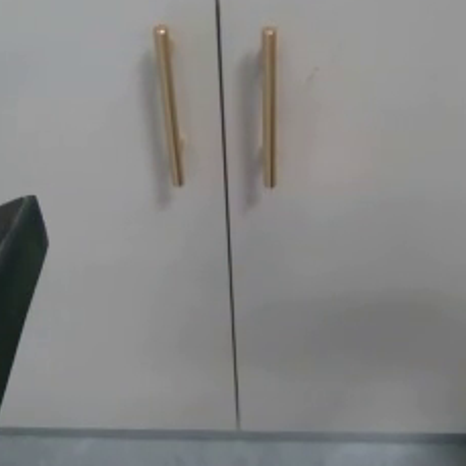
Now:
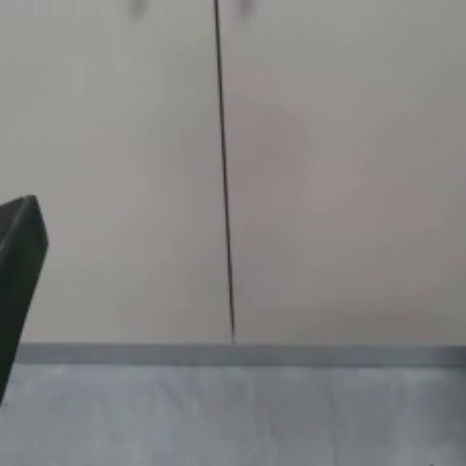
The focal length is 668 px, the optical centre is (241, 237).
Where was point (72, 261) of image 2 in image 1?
[103, 370]
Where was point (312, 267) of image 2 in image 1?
[306, 376]
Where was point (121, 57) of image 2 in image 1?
[149, 232]
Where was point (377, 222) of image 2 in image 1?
[360, 346]
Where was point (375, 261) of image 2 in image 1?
[359, 373]
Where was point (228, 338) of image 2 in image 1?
[234, 425]
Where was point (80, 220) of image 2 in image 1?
[111, 341]
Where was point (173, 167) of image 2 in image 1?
[190, 306]
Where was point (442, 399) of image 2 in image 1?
out of view
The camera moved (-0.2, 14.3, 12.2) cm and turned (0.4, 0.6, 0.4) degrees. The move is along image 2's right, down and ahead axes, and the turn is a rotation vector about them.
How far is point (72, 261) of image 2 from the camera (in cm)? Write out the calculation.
Match in image 1: (103, 370)
Lens distortion: small
With the camera's turn undone = (103, 370) rotated by (-0.4, -0.6, -0.4) degrees = (96, 376)
Disparity in y = 376 - 261 = 115 px
Pixels from centre = 376 - 237 = 139 px
Depth = (focal length * move down - pixels from centre * move ahead) / disparity = (668 * 14.3 - 139 * 12.2) / 115 = (9552.4 - 1695.8) / 115 = 7856.6 / 115 = 68.3 cm
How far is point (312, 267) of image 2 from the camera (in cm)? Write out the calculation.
Match in image 1: (306, 376)
Lens distortion: small
With the camera's turn undone = (306, 376) rotated by (-0.4, -0.6, -0.4) degrees = (300, 380)
Disparity in y = 380 - 267 = 113 px
Pixels from centre = 380 - 237 = 143 px
Depth = (focal length * move down - pixels from centre * move ahead) / disparity = (668 * 14.3 - 143 * 12.2) / 113 = (9552.4 - 1744.6) / 113 = 7807.8 / 113 = 69.1 cm
